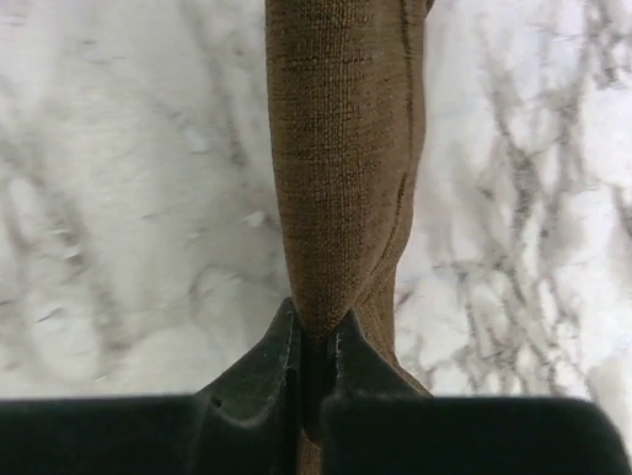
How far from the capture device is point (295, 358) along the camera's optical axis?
97 millimetres

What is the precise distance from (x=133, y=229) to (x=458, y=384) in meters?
0.167

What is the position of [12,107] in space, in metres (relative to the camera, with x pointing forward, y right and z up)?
(0.202, -0.122, 0.052)

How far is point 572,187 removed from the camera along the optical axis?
0.233 metres

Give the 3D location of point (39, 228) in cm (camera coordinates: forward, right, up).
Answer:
(20.5, -11.4, 0.4)

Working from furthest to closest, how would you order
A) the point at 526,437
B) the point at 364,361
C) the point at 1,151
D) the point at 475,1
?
the point at 475,1 → the point at 1,151 → the point at 364,361 → the point at 526,437

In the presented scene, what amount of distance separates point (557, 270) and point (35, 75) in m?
0.251

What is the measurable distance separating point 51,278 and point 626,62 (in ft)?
0.944

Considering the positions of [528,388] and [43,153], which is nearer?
[43,153]

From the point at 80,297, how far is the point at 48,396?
1.77 inches

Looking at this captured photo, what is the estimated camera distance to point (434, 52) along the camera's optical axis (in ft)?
0.725

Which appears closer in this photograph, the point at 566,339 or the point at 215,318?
the point at 215,318

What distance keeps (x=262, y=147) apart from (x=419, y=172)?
73mm

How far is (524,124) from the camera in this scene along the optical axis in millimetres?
228

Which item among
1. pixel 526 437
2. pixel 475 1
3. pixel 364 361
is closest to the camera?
pixel 526 437

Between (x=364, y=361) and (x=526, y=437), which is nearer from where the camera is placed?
(x=526, y=437)

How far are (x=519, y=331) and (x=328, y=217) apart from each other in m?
0.162

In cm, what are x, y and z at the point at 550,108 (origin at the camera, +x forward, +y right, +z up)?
(22.9, 11.4, 6.3)

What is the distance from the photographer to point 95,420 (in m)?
0.033

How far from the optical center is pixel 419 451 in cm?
3.0

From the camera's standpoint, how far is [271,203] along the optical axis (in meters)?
0.216

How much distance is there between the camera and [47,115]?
0.666 feet

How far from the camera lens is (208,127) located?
211 mm
